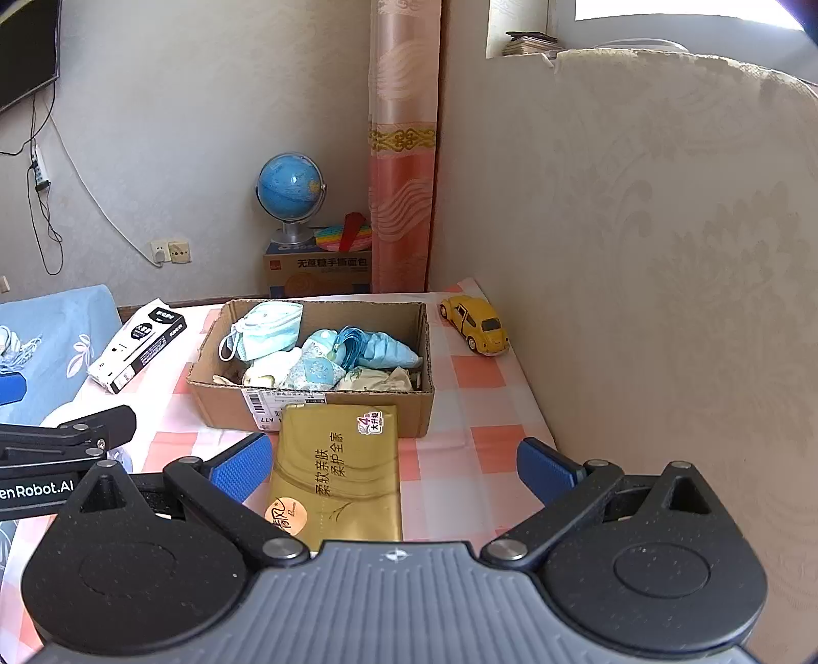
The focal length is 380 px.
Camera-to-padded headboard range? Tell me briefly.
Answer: 202 millimetres or so.
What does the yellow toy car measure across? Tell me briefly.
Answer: Somewhere near 54 millimetres.
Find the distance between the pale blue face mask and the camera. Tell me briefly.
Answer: That's 364 millimetres.
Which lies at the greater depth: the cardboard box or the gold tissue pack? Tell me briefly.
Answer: The cardboard box is further away.
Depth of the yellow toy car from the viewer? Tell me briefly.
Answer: About 455 millimetres.
